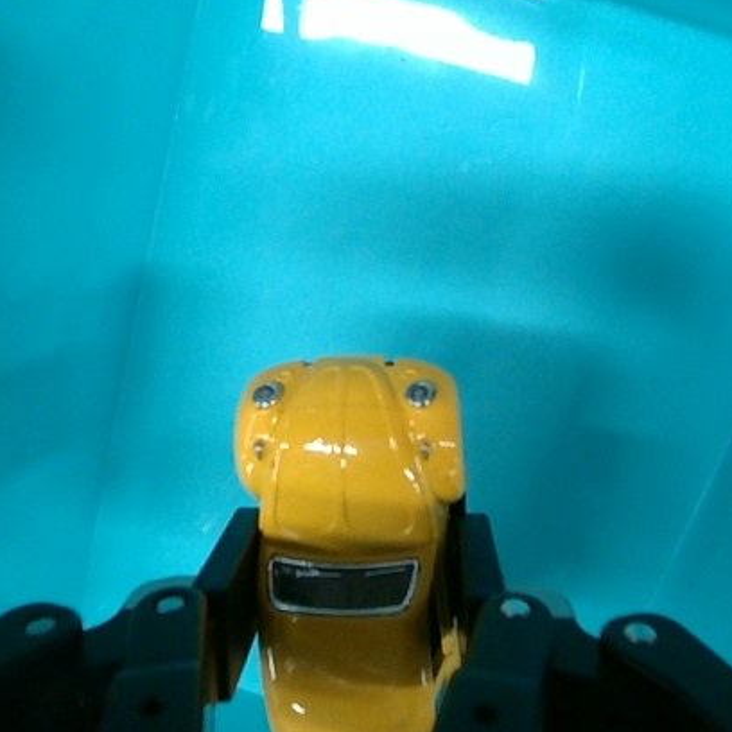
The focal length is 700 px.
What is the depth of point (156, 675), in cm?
9.2
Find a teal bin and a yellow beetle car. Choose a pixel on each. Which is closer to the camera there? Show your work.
Teal bin: pixel (610, 148), depth ≈ 22.7 cm
Yellow beetle car: pixel (348, 444), depth ≈ 13.0 cm
Depths: 13.0 < 22.7
Answer: yellow beetle car
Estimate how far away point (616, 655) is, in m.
0.104
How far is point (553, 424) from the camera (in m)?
0.252
